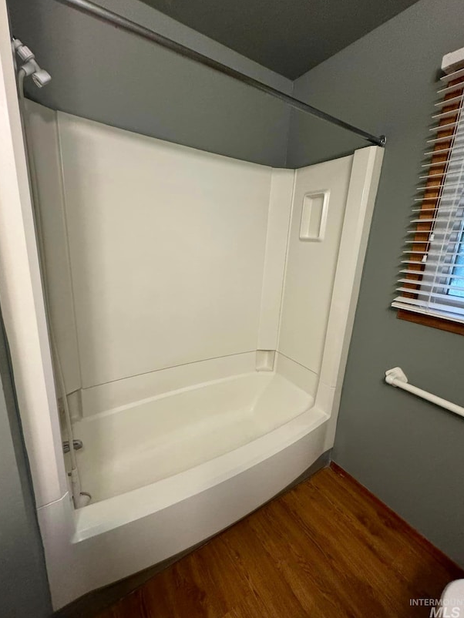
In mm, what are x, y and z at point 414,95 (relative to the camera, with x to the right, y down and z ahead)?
(822, -963, 1167)

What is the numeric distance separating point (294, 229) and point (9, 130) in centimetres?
151

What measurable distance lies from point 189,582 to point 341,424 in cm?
107

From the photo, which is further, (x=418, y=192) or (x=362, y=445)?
(x=362, y=445)

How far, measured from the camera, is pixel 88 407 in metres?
1.45

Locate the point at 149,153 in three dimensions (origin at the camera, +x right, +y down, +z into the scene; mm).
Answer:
(-424, -799, 1364)

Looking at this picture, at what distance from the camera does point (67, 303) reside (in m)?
1.29

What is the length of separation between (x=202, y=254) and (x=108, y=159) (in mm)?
670

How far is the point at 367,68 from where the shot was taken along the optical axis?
133 cm

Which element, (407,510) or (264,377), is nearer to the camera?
(407,510)

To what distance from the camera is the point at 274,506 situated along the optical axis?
4.78 feet

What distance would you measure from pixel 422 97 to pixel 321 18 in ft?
2.09

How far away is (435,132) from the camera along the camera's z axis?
3.68ft

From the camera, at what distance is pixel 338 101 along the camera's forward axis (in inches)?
58.7

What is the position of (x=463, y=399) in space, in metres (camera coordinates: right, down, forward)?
(0.98, 0.38, 1.10)

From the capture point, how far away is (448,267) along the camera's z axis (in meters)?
1.15

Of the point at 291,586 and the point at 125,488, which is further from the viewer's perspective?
the point at 125,488

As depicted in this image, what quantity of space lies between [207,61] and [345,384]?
1628 mm

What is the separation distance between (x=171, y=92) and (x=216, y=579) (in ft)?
7.56

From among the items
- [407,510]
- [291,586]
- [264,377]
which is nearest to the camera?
[291,586]

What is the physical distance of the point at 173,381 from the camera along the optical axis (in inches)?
67.6

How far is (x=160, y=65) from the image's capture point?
132 centimetres

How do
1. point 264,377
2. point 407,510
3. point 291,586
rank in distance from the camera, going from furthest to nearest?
point 264,377, point 407,510, point 291,586
